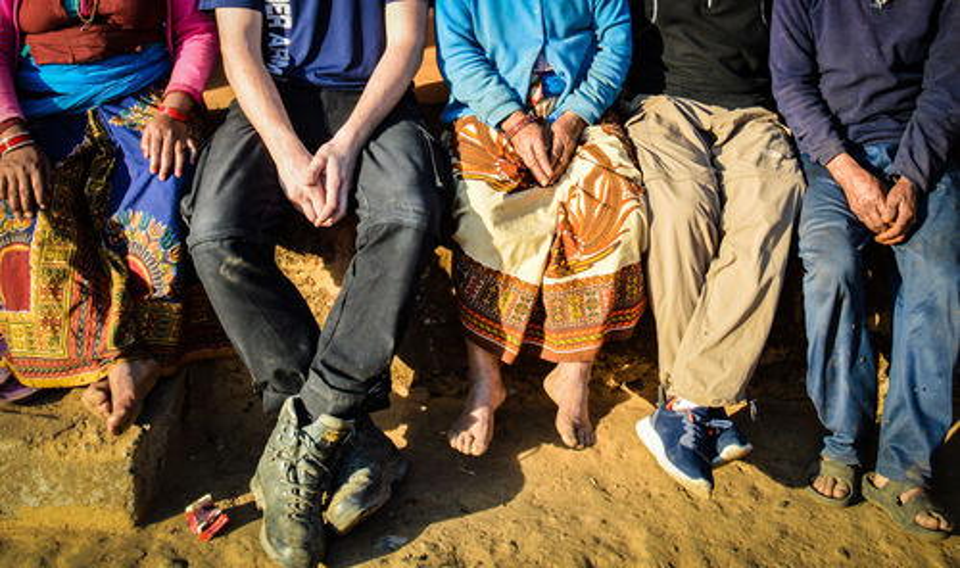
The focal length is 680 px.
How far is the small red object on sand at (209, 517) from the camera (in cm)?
216.0
